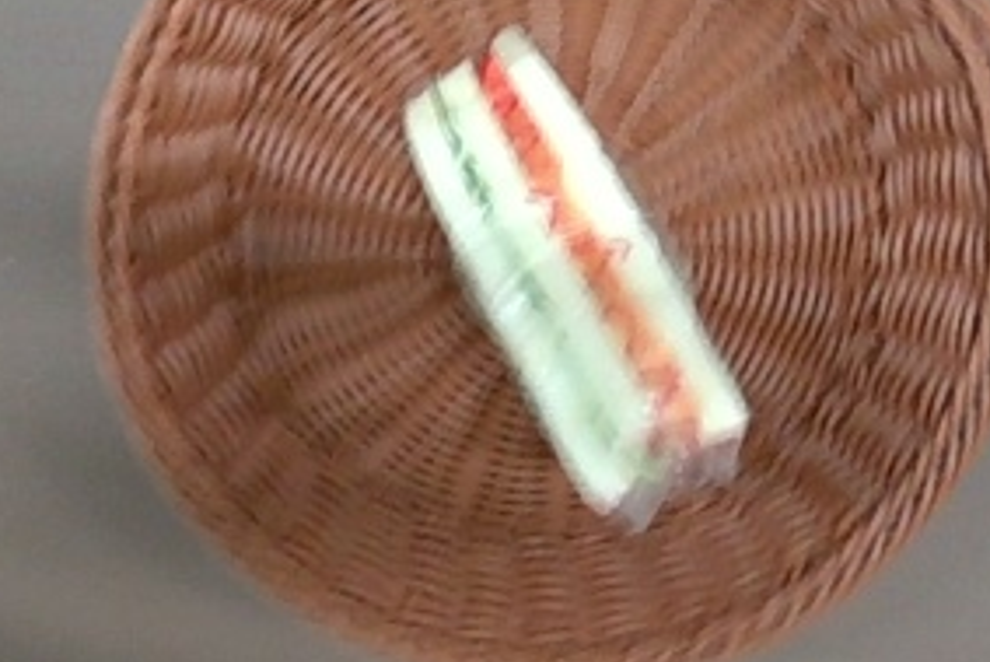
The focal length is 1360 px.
Query: Would you advise leaving a smaller empty area for the basket at 253,383 than for the sandwich on a desk?
Result: no
Query: Would recording the width of the basket at 253,383 in place of the width of the sandwich underestimate or overestimate the true width of the sandwich?
Result: overestimate
